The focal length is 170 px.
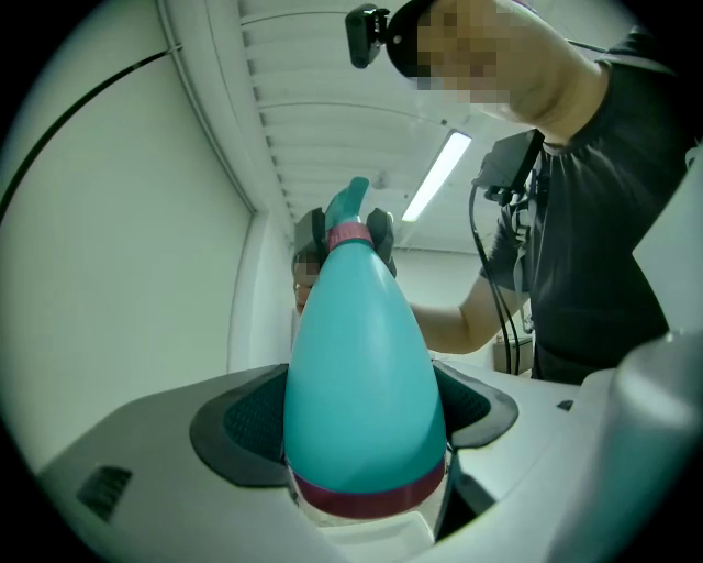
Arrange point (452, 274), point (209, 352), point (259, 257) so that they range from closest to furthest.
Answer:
point (209, 352) → point (259, 257) → point (452, 274)

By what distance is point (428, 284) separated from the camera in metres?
2.817

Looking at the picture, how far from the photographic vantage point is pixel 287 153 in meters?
1.440

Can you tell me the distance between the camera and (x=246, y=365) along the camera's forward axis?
4.612ft

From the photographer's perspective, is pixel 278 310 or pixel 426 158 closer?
pixel 426 158

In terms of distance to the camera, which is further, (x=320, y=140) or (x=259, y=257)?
(x=259, y=257)

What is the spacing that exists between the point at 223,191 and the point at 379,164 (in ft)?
5.387

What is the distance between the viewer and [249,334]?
1.495m

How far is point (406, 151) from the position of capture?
1465mm

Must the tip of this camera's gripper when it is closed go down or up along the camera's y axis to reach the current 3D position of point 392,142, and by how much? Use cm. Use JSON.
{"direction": "up", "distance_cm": 148.1}

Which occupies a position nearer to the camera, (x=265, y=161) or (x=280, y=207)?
(x=265, y=161)

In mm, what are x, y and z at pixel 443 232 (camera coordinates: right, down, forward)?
(1628, -934, 2840)

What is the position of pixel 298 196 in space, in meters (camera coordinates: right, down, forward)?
(-0.809, -1.199, 2.092)

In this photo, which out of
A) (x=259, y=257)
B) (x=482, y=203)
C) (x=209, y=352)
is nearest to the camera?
(x=209, y=352)

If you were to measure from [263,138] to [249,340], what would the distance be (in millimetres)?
2040

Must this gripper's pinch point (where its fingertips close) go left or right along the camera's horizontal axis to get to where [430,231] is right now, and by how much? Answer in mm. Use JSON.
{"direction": "right", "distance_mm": 1345}

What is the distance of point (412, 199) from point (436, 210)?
33.53 inches

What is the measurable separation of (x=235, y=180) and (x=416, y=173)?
201.3 centimetres

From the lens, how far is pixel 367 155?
154.0cm

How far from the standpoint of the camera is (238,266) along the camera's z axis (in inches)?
63.07

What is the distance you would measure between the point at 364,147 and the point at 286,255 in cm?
191.1

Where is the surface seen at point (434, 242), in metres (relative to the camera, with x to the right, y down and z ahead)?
(1.481, -0.757, 2.939)

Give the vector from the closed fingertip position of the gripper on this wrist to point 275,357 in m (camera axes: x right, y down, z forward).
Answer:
(-1.126, 0.990, 1.931)

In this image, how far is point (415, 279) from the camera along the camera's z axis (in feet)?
9.250

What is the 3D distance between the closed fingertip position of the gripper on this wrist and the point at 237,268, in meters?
1.962

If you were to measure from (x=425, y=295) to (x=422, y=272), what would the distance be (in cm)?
42.2

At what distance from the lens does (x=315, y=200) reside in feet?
7.245
